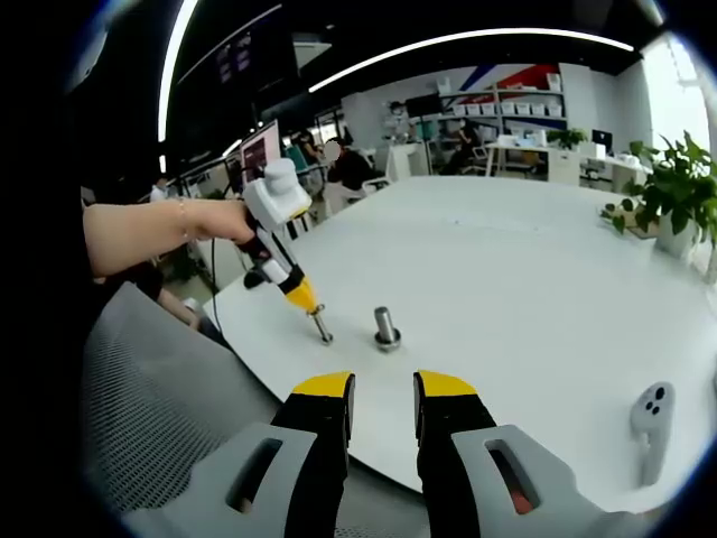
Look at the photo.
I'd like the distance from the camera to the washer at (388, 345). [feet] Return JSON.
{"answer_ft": 1.0}

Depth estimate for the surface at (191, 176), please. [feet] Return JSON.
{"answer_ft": 12.6}

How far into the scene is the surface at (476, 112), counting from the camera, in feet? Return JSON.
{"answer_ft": 13.8}

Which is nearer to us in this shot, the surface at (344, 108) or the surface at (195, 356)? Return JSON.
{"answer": "surface at (195, 356)"}

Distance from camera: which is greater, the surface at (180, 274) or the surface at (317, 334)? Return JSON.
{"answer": "surface at (180, 274)"}

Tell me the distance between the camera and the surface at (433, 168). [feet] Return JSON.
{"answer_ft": 14.2}

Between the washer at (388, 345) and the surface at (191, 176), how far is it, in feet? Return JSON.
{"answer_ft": 19.3}

